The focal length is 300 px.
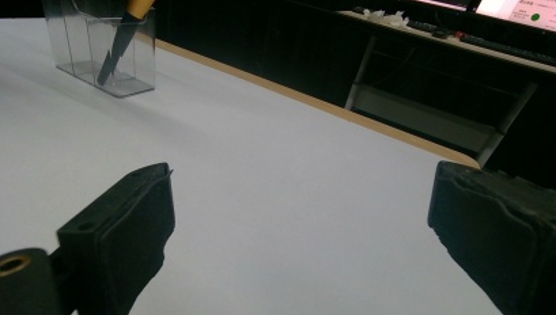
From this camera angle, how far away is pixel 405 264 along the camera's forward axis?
0.226 m

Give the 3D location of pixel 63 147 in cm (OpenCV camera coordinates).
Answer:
(-18.8, -0.9, 25.5)

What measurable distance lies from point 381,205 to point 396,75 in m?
1.538

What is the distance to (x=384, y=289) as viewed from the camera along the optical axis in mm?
202

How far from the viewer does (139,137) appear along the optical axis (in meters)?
0.293

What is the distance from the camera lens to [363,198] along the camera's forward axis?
0.940 feet

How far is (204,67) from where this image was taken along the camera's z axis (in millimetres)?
517

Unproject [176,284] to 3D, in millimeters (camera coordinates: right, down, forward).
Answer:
(-60, 75, 174)

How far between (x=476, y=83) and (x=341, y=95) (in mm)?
673

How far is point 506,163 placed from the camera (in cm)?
159.3

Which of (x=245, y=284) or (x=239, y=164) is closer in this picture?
(x=245, y=284)

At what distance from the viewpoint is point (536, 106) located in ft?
4.569

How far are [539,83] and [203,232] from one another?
1185 millimetres

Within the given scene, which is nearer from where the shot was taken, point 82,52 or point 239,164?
point 239,164

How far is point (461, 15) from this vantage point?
4.447ft

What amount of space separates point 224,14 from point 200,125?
1446mm

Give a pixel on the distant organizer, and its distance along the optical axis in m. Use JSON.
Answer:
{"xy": [99, 45], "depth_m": 0.326}

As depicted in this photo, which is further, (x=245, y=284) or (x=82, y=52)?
(x=82, y=52)
